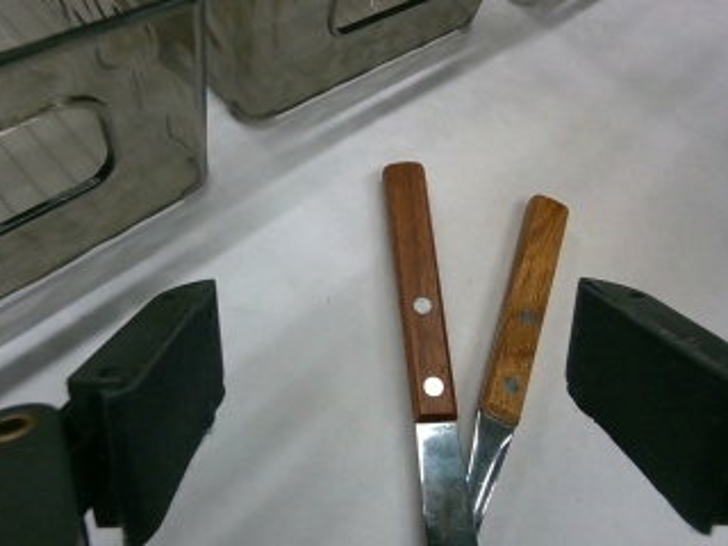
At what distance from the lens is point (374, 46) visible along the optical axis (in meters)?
0.210

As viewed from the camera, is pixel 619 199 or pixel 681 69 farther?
pixel 681 69

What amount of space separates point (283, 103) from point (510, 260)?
11.0 centimetres

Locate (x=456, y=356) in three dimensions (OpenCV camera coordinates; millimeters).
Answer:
(32, 29, 172)

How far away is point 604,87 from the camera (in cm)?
26.7

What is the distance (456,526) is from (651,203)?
0.178m

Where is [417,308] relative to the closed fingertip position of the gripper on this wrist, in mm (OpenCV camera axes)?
(10, 4, 51)

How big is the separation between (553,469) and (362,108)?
0.523 ft

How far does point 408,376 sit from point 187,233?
8.8 centimetres

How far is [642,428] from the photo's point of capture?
82mm

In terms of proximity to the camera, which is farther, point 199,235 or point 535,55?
point 535,55

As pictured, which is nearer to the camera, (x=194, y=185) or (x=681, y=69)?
(x=194, y=185)

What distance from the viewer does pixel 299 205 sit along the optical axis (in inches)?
7.26

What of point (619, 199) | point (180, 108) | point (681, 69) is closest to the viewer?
point (180, 108)

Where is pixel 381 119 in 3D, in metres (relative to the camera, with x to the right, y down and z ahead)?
(0.007, -0.067, 0.215)

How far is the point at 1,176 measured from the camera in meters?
0.156

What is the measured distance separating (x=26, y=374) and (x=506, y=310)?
0.150 m

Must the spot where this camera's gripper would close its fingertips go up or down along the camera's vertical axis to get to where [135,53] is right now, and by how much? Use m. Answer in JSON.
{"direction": "up", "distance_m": 0.057}

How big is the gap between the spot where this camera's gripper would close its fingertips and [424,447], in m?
0.057

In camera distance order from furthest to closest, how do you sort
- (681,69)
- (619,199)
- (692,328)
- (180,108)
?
(681,69) → (619,199) → (180,108) → (692,328)

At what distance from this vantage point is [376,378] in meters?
0.162

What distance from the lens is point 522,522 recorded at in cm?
15.2

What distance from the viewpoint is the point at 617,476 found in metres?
0.166

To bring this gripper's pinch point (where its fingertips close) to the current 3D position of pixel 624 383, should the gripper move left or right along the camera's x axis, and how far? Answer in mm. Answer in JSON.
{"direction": "right", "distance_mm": 37}

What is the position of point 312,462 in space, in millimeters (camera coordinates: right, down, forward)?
(-15, 56, 145)

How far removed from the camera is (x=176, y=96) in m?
0.132
